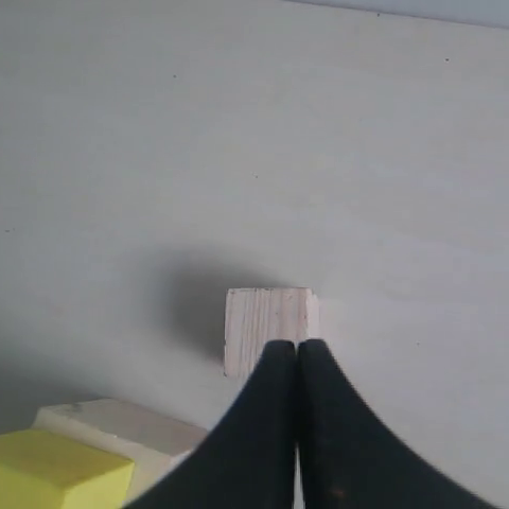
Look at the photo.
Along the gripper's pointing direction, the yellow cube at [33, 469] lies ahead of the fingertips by 7.9 centimetres.
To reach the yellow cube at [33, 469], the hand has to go left.
